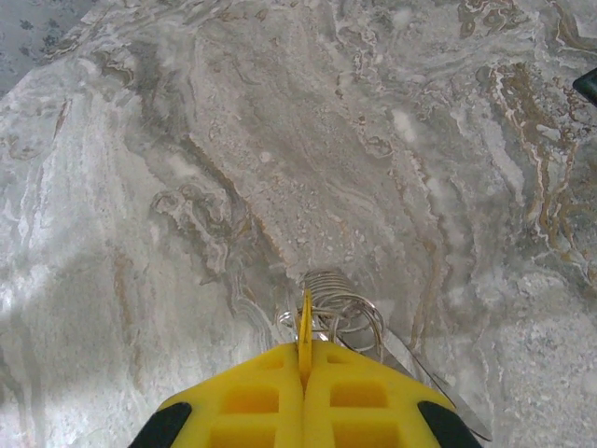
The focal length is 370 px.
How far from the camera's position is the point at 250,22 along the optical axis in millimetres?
368

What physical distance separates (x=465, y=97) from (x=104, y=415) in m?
0.362

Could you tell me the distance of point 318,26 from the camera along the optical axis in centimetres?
34.0

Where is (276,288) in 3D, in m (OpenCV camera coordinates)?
(-0.017, 0.047, 0.265)

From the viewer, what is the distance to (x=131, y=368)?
277mm

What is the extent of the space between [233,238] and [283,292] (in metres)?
0.062

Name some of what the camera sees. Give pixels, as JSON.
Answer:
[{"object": "keyring", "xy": [341, 310]}]

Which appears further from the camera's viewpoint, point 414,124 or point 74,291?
point 74,291

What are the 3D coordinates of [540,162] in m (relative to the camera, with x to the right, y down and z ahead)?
(0.161, -0.041, 0.242)

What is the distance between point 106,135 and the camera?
372 millimetres

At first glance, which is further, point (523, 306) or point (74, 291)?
point (74, 291)

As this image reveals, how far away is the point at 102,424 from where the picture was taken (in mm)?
269

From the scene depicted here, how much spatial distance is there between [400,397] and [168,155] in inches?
12.68

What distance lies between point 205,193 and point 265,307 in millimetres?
114

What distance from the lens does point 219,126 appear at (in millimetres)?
333

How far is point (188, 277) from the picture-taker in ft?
0.948

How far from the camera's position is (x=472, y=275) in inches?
9.09

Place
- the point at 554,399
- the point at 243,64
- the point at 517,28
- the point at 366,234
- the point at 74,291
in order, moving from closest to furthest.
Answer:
1. the point at 554,399
2. the point at 366,234
3. the point at 517,28
4. the point at 74,291
5. the point at 243,64
